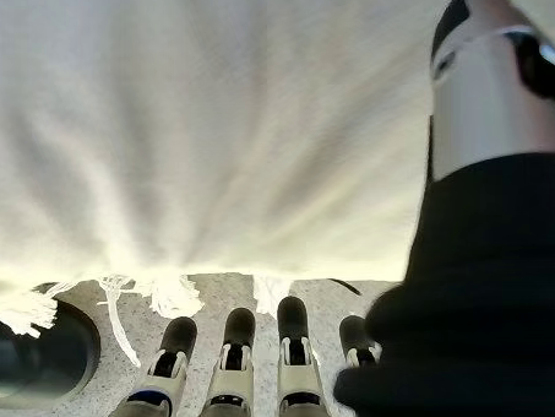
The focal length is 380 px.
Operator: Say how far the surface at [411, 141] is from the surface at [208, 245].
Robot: Around 12.3cm.
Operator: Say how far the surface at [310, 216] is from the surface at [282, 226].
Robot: Around 1.6cm.
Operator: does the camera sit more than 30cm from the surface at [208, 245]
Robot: No.
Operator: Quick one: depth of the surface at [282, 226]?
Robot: Around 20.5cm.
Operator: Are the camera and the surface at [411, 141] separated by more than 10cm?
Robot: Yes.
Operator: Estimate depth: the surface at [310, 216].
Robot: Around 20.8cm.
